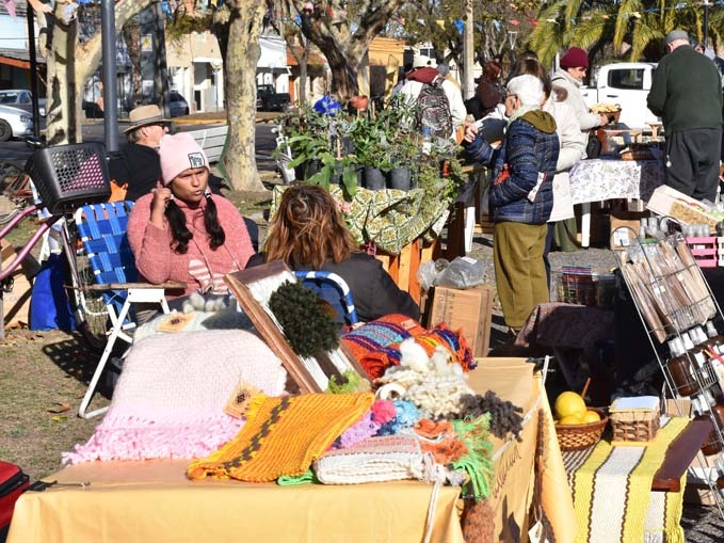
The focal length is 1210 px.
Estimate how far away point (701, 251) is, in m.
5.395
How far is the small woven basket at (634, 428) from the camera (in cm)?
469.1
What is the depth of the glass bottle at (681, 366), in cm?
475.0
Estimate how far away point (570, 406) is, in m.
4.859
